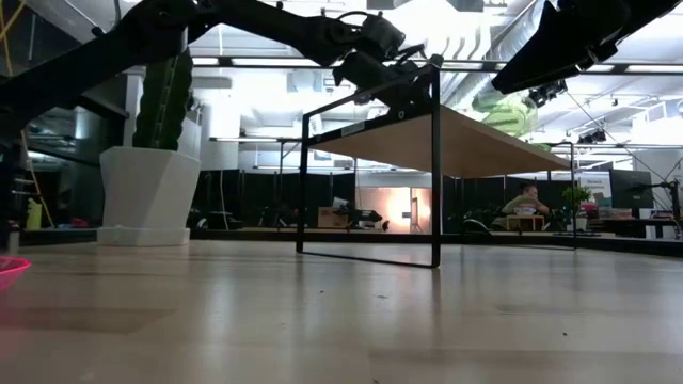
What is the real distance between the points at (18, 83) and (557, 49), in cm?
56.3
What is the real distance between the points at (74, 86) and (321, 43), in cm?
34.0
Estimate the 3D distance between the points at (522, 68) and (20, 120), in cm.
55.3
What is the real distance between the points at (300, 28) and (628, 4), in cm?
42.9
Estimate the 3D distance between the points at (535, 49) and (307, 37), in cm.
34.9
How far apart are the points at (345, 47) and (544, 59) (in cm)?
34.2
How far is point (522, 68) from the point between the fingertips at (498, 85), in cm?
4.6
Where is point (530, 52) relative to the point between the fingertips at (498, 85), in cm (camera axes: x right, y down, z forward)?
0.5, -1.4, -5.3
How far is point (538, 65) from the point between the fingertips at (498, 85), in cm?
5.7
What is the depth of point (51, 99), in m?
0.418
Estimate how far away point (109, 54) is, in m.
0.435
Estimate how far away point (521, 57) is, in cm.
32.2
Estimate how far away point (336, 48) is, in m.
0.566
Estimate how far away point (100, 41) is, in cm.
43.2
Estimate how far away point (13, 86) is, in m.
0.392
